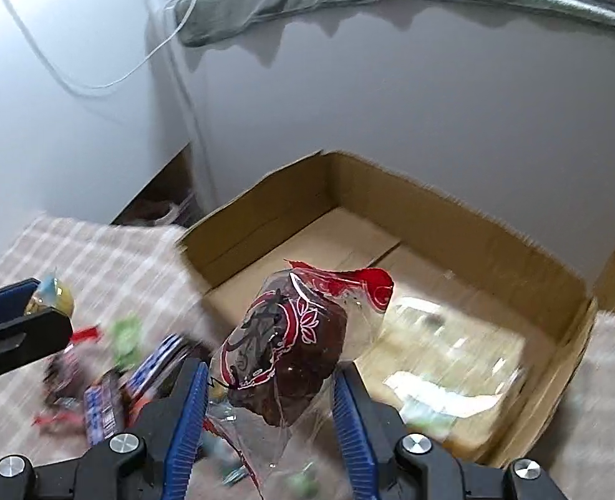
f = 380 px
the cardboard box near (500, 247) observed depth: 249mm
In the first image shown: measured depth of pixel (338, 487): 194mm
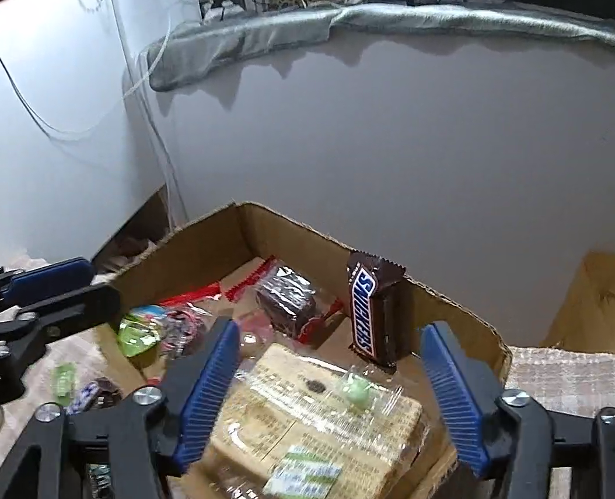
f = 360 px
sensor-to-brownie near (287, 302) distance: 256mm
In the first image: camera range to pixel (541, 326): 241mm
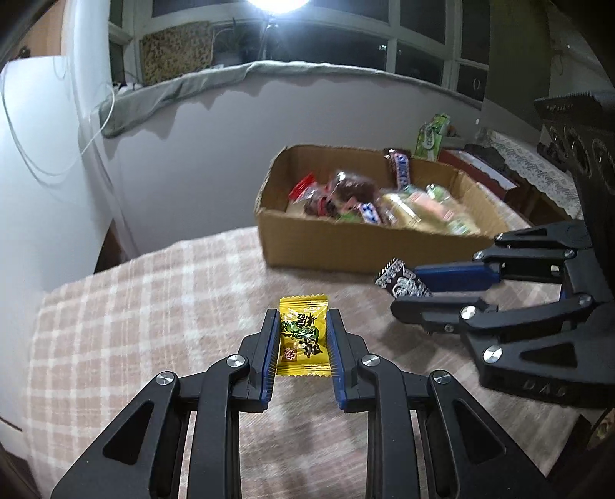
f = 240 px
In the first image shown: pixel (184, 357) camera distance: 249mm
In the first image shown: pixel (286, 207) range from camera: 335mm
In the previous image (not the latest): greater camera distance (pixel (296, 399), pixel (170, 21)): Pixel (170, 21)
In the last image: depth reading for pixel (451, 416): 47mm
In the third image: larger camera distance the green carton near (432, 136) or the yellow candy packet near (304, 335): The green carton
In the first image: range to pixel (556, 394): 157mm
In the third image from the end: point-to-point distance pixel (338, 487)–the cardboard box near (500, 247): 190mm
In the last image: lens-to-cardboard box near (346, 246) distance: 192mm
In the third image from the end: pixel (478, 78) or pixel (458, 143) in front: Pixel (478, 78)
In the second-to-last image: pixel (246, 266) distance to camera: 339mm
